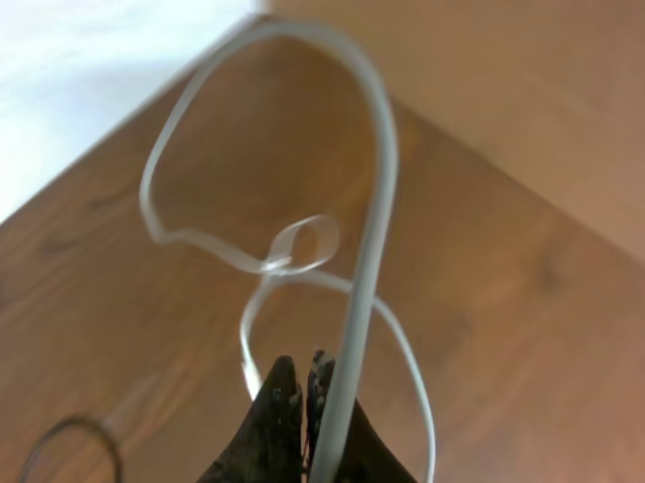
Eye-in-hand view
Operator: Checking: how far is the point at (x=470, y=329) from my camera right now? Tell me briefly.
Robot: It's 19.3 in away.
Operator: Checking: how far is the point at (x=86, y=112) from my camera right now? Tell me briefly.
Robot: It's 21.9 in away.
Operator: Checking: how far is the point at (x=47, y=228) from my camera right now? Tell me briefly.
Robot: It's 21.7 in away.
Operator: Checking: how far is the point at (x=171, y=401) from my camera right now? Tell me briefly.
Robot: It's 18.5 in away.
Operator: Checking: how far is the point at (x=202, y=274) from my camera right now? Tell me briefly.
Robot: It's 20.6 in away.
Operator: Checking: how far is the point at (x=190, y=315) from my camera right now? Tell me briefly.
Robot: It's 19.8 in away.
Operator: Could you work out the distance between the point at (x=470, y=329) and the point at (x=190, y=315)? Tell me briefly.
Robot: I get 12.5 in.
